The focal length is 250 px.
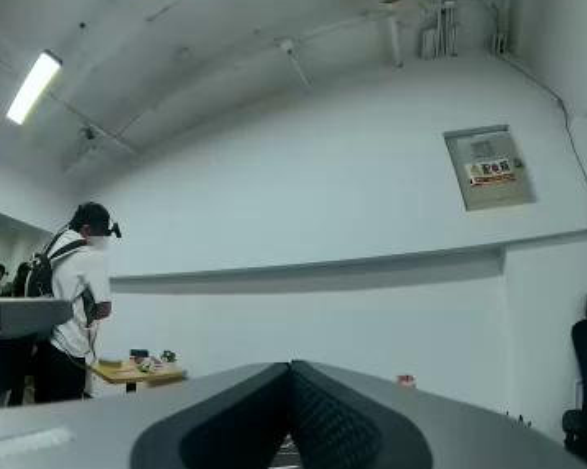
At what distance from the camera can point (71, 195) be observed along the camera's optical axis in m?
3.309

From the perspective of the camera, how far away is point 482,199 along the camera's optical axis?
1183 millimetres

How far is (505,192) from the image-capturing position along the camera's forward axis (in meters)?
1.134

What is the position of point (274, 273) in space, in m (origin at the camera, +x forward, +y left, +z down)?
(1.676, 0.129, 0.265)

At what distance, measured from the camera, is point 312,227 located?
149.3 cm

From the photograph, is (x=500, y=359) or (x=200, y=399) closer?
(x=200, y=399)

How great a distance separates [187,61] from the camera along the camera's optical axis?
75.43 inches

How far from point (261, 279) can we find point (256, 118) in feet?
4.593

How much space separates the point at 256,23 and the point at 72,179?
3869 millimetres

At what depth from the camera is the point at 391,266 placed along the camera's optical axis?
1.393m

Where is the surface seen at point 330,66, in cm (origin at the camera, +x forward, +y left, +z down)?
(183.6, -31.1, -140.9)

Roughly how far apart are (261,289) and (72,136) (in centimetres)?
333.2

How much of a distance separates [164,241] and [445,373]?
225.1 cm

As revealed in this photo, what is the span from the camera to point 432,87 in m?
1.492

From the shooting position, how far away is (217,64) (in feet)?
6.006

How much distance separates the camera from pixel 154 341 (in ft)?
6.246

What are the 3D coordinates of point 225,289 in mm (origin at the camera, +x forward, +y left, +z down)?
(1794, 513, 414)

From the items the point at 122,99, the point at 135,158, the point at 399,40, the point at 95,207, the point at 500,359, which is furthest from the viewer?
the point at 135,158

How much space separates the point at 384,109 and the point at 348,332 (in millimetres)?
1502

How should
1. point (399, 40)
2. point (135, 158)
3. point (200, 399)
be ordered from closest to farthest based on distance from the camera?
point (200, 399)
point (399, 40)
point (135, 158)

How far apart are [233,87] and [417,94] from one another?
1566 millimetres

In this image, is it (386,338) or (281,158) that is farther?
(281,158)
